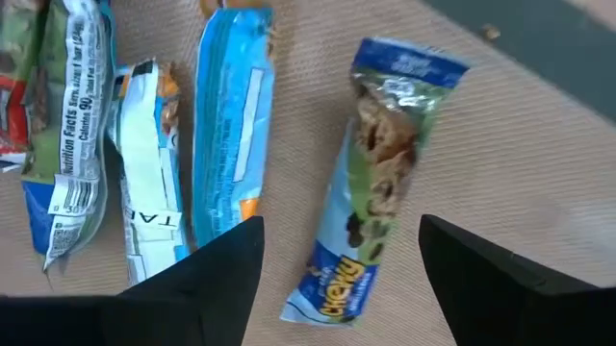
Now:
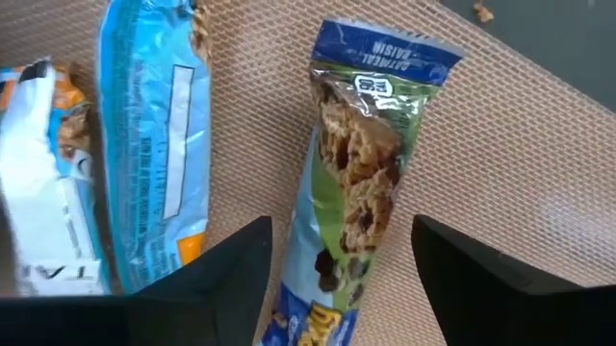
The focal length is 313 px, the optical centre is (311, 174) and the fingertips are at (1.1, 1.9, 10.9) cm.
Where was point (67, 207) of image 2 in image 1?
[162, 169]
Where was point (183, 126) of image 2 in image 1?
[253, 112]
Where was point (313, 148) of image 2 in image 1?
[349, 133]
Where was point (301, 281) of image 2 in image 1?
[333, 238]
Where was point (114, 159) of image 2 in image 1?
[201, 134]
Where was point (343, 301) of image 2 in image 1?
[366, 255]
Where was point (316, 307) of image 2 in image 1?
[344, 259]
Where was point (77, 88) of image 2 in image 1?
[174, 82]
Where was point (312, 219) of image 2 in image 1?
[345, 188]
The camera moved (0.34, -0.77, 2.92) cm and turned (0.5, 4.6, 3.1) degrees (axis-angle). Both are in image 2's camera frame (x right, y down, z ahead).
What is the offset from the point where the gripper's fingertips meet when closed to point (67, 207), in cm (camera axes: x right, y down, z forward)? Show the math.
Same point in image 1: (162, 169)
Lens distortion: small
Corrected for the turn = (162, 169) rotated by (-0.5, -4.6, -3.1) degrees = (130, 181)
Shift in x = 130 - 67 = 63 px
Pixels from centre = 130 - 311 = -181 px
Depth = (focal length · move right - pixels from centre · move ahead) / shift = (313 · 0.34 - (-181) · 2.92) / 63 = (106.42 - (-528.52)) / 63 = 634.94 / 63 = 10.1 cm
Right of the camera = (x - centre x) · depth / focal length = (67 - 311) · 10.1 / 313 = -7.9 cm
Down from the camera = (y - centre y) · depth / focal length = (207 - 174) · 10.1 / 313 = 1.1 cm
From the fingertips = (right, down, depth) - fingertips = (-7.9, 1.1, 10.1) - (1.1, 1.9, 10.9) = (-9.0, -0.8, -0.8) cm
Between the fingers? no
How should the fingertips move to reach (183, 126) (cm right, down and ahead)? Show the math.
Same point in image 1: (253, 112)
Lens distortion: small
Corrected for the turn = (253, 112) rotated by (-0.5, -4.6, -3.1) degrees = (223, 118)
Shift in x = 223 - 183 = 40 px
Pixels from centre = 223 - 311 = -88 px
Depth = (focal length · move right - pixels from centre · move ahead) / shift = (313 · 0.34 - (-88) · 2.92) / 40 = (106.42 - (-256.96)) / 40 = 363.38 / 40 = 9.1 cm
Right of the camera = (x - centre x) · depth / focal length = (183 - 311) · 9.1 / 313 = -3.7 cm
Down from the camera = (y - centre y) · depth / focal length = (126 - 174) · 9.1 / 313 = -1.4 cm
From the fingertips = (right, down, depth) - fingertips = (-3.7, -1.4, 9.1) - (1.1, 1.9, 10.9) = (-4.8, -3.3, -1.8) cm
Between the fingers? no
